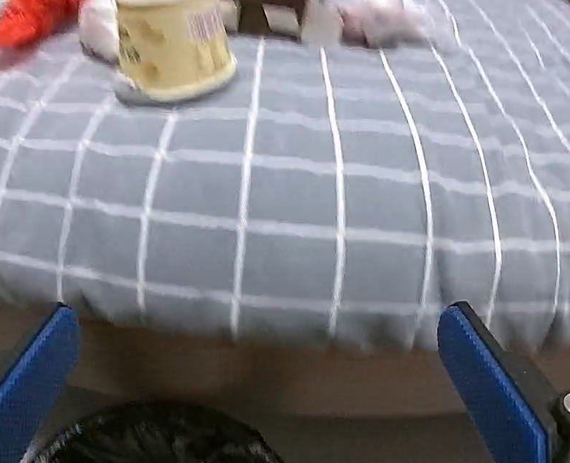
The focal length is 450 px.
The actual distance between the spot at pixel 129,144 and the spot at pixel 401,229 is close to 15.7 centimetres.
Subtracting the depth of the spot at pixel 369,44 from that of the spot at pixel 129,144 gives -10.5 centimetres.
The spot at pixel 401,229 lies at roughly 22.8 centimetres from the camera.
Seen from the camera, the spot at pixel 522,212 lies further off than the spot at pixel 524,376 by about 16.3 centimetres.
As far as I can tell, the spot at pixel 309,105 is 27.2 centimetres from the camera.
